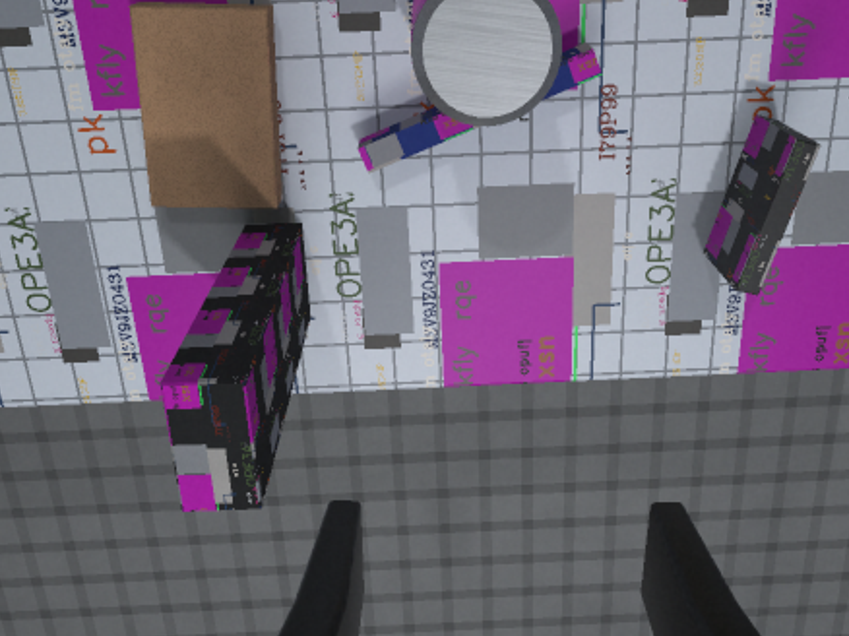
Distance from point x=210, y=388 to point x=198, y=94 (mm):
181
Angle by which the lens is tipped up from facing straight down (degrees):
22
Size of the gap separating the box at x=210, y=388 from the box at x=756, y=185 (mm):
209
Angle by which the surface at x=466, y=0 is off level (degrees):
0
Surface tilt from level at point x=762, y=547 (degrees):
0
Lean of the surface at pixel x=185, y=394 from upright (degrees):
88
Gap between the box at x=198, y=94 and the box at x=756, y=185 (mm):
221
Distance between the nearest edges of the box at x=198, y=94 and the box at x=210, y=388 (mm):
13
